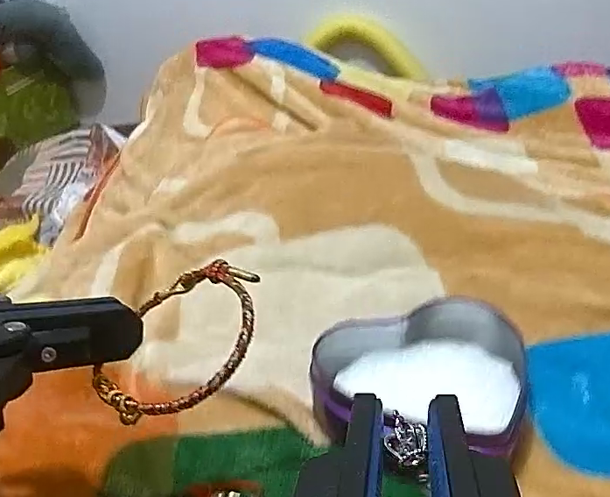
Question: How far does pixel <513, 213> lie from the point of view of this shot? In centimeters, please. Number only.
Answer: 37.6

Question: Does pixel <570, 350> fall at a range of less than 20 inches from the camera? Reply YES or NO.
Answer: YES.

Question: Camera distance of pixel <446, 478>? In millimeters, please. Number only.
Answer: 87

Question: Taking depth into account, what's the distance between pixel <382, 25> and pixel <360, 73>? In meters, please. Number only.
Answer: 0.651

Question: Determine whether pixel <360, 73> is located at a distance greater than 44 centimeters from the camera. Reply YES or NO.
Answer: YES.

